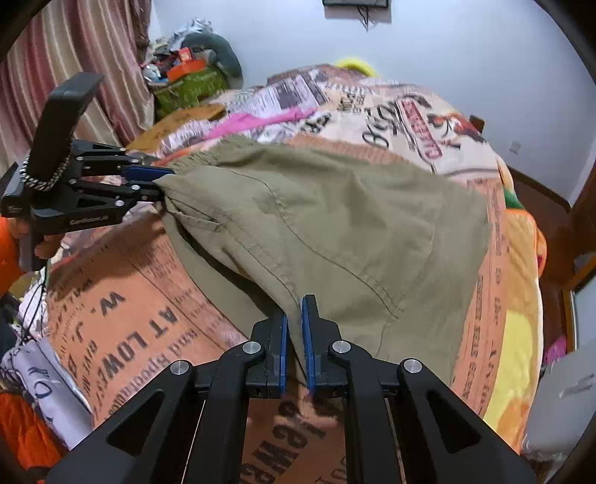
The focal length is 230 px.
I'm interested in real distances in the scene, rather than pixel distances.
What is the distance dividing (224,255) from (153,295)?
6.1cm

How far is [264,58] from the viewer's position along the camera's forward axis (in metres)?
1.265

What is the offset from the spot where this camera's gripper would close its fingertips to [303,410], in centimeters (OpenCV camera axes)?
(0.6, 5.5, -2.4)

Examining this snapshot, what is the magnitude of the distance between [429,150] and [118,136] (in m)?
1.934

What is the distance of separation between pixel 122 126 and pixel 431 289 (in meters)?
2.002

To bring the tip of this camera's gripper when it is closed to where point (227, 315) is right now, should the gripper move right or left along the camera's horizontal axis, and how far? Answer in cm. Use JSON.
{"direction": "left", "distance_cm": 4.3}

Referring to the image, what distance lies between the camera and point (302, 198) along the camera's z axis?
201mm

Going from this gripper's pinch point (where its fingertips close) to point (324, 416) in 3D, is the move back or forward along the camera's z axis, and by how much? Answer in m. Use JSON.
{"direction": "back", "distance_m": 0.025}

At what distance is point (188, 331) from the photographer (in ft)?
0.413

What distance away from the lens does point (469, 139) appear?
338 millimetres

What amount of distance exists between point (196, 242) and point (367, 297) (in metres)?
0.139

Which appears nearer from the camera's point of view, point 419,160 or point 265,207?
point 265,207

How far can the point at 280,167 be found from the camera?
9.87 inches

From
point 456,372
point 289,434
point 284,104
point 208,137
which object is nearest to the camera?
point 289,434

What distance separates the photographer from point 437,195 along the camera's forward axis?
249mm

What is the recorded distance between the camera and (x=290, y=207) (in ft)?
0.629

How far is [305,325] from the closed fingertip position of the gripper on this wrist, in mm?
37

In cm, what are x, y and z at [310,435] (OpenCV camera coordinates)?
(1.1, 10.3, 9.5)

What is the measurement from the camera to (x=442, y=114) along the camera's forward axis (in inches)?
15.84

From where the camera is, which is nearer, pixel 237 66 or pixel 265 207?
pixel 265 207

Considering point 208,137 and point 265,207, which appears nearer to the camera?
point 265,207

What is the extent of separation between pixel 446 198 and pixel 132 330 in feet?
1.154

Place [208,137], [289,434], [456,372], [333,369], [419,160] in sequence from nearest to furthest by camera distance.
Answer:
1. [333,369]
2. [289,434]
3. [456,372]
4. [419,160]
5. [208,137]

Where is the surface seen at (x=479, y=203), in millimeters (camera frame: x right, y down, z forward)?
(267, -62, 239)

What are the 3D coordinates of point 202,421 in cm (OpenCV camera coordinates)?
(-2.3, 4.5, 4.4)

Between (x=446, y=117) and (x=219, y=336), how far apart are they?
619mm

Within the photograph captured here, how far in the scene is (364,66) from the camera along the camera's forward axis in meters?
1.093
